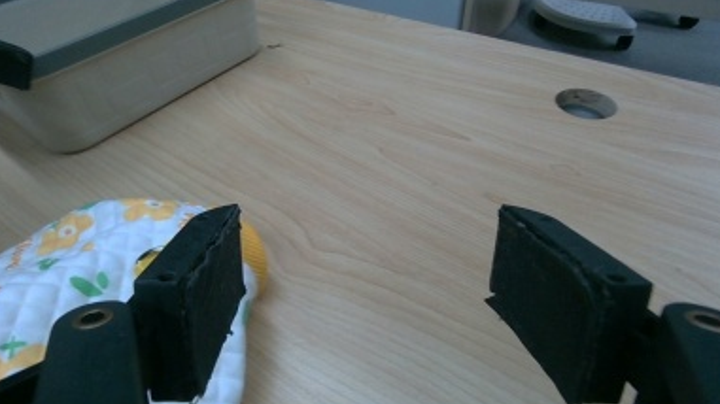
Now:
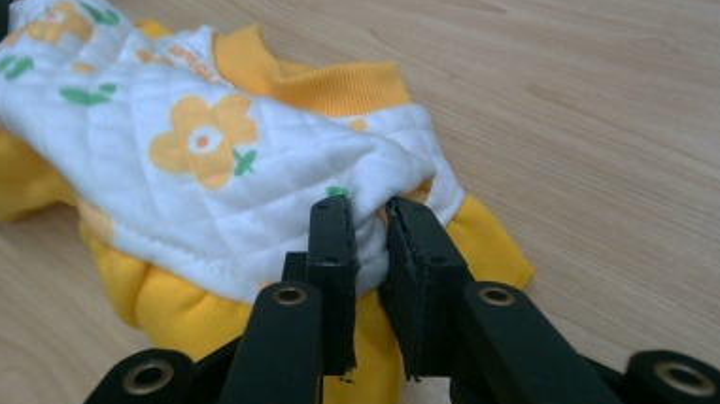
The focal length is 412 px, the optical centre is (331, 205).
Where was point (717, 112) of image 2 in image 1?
[600, 216]
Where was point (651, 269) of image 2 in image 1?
hidden
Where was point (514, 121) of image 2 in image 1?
[475, 217]
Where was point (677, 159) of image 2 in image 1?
hidden
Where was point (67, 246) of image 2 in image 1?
hidden
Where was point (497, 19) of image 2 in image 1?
[465, 145]
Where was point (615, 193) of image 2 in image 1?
hidden
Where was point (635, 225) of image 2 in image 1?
hidden
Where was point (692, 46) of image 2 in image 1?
[588, 171]
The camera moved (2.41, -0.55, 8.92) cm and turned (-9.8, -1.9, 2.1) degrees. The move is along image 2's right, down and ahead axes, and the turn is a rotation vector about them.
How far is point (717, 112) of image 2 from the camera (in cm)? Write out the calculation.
Same point in image 1: (600, 216)
Lens distortion: small
Without the rotation = (600, 216) rotated by (9.8, 1.9, -2.1) degrees = (622, 134)
Parallax in x = 622 - 717 = -95 px
Pixels from centre = 622 - 331 = 291 px
Depth = (focal length * move right - pixels from centre * move ahead) / parallax = (412 * 2.41 - 291 * 8.92) / (-95) = (992.92 - 2595.72) / (-95) = -1602.8 / (-95) = 16.9 cm
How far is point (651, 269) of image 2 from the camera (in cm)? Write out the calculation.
Same point in image 1: hidden, so can't triangulate
Estimated depth ~ 13.7 cm
